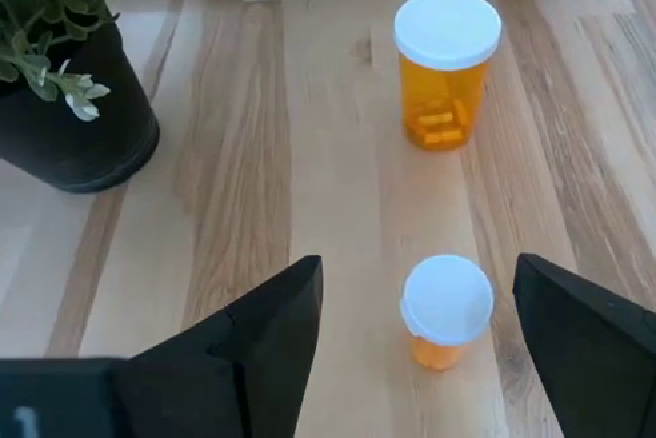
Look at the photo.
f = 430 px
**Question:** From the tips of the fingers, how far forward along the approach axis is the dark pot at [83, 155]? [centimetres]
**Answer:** 10.2 centimetres.

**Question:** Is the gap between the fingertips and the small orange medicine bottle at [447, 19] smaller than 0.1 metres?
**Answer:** No.

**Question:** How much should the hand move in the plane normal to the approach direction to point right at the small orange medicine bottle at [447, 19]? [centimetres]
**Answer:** Right: 1.8 centimetres; up: 6.4 centimetres.

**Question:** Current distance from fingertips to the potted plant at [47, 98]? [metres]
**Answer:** 0.125 metres.

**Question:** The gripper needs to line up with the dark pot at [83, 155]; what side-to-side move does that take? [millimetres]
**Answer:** Left: 153 millimetres.

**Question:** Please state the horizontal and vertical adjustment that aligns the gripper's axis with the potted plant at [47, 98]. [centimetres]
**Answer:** Left: 11.3 centimetres; up: 3.9 centimetres.

